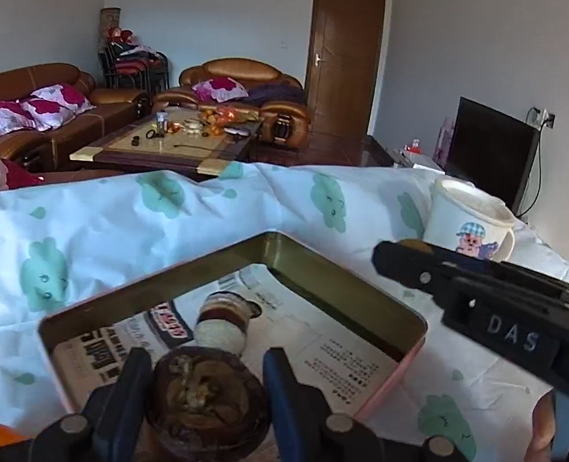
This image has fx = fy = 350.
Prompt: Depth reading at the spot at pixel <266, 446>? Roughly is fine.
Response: Maybe 17 cm.

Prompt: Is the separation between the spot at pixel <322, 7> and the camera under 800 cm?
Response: yep

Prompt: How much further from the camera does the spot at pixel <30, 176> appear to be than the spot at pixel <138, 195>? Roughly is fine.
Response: 91 cm more distance.

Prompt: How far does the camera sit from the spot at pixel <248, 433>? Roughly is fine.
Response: The spot at pixel <248, 433> sits about 9 cm away.

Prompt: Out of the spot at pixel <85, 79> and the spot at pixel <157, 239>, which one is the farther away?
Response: The spot at pixel <85, 79> is the farther one.

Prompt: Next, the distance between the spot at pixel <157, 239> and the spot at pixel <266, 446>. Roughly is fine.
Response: It's about 19 cm.

